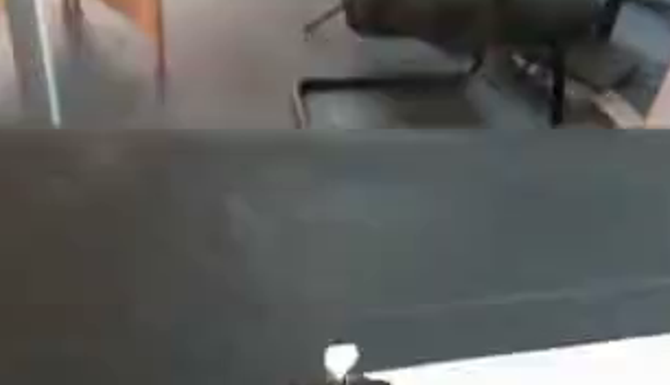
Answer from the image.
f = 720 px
Who's farther from the camera here, the spot at pixel (141, 27) or the spot at pixel (154, 143)?
spot at pixel (141, 27)
The spot at pixel (266, 143) vs the spot at pixel (443, 274), which is nearer the lens?
spot at pixel (443, 274)
The spot at pixel (443, 274) is how far from the spot at pixel (154, 143), in centimetres? Leave out the unit.
17
please estimate depth for the spot at pixel (158, 112)
Give it in centimetres. Leave out the unit.
192
Is the spot at pixel (132, 18) nearer to the camera than the spot at pixel (489, 22), or the other way round?
spot at pixel (489, 22)
